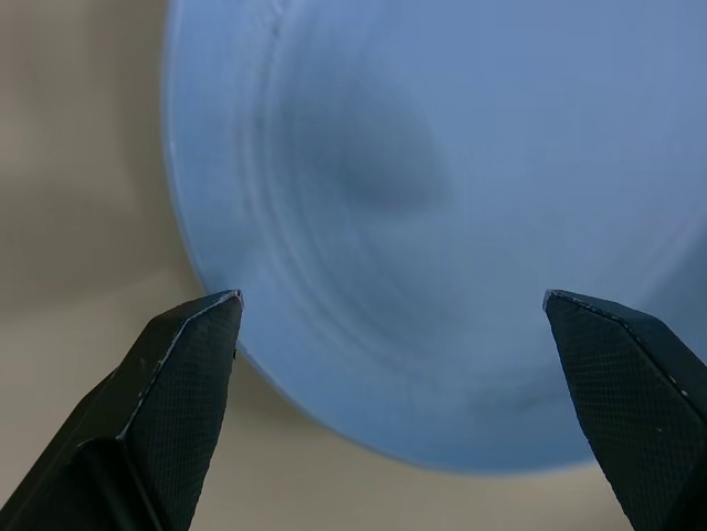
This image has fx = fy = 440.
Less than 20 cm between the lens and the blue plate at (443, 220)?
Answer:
yes
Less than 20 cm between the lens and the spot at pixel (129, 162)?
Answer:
yes
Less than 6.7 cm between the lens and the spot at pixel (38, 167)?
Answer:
no
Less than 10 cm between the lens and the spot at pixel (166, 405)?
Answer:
yes
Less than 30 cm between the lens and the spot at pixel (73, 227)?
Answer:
yes
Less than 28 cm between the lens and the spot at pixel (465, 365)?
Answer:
yes
